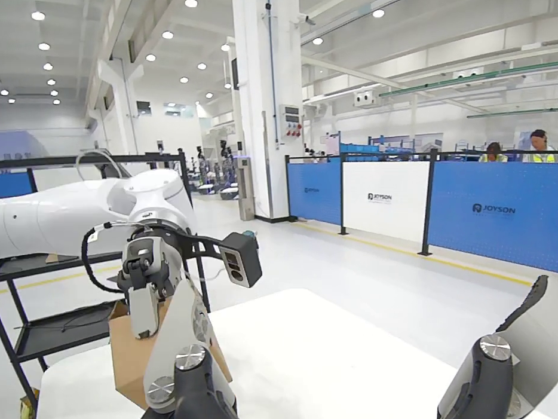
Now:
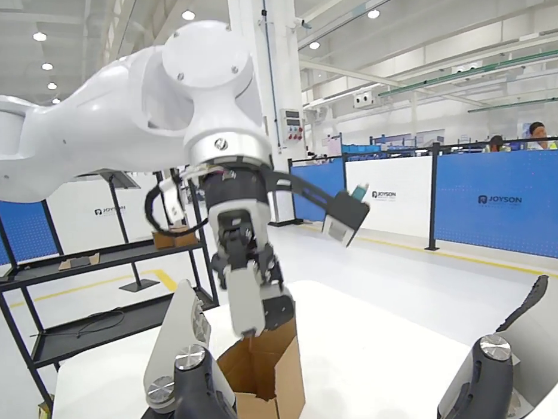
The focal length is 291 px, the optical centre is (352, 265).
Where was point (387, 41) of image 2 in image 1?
[390, 42]
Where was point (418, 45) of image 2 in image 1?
[421, 48]
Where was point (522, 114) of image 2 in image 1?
[520, 122]
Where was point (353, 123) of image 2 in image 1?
[353, 121]
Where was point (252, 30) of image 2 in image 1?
[255, 23]
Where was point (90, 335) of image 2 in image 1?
[76, 330]
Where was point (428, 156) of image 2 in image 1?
[426, 162]
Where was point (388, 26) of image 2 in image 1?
[391, 26]
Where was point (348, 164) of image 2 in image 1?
[346, 164]
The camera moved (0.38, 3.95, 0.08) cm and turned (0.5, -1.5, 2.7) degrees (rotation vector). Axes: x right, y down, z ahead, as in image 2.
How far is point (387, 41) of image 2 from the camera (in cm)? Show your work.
Match in image 1: (390, 42)
Lens distortion: too large to triangulate
Depth by eye ≈ 523.5 cm
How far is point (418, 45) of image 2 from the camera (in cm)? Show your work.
Match in image 1: (421, 48)
Lens distortion: too large to triangulate
Depth by eye ≈ 495.2 cm
